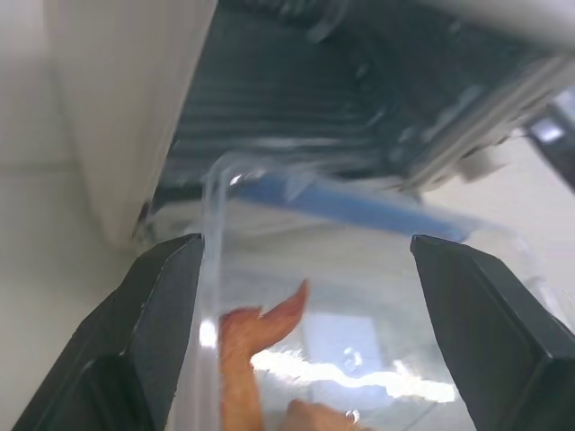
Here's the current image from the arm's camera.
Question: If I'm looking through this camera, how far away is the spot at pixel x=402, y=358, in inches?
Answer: 8.8

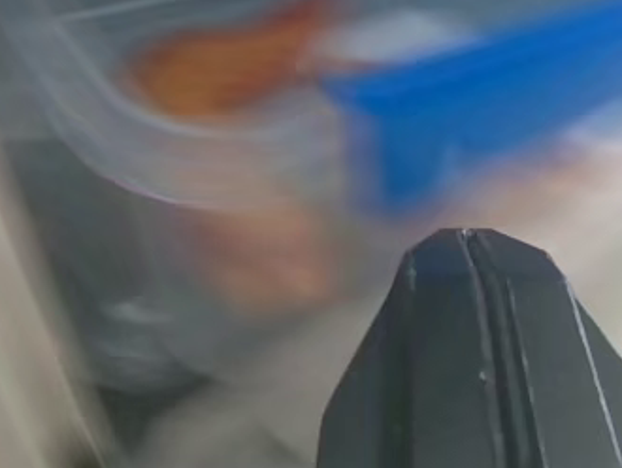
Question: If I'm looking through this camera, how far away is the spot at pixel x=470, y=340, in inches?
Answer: 2.7

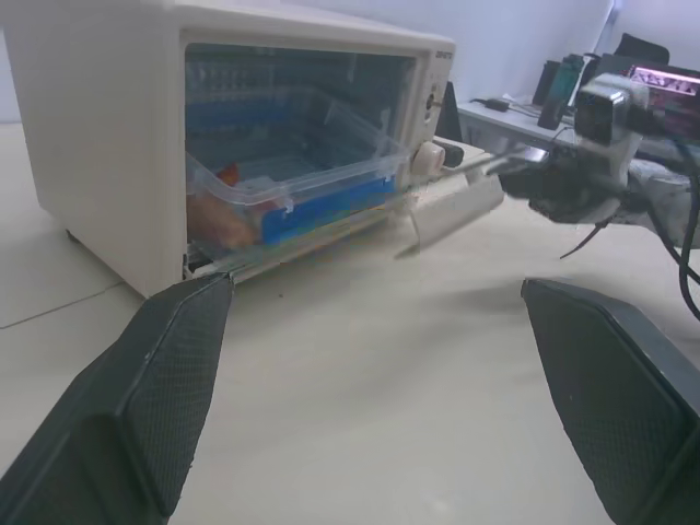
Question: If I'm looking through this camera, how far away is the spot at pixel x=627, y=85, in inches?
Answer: 12.0

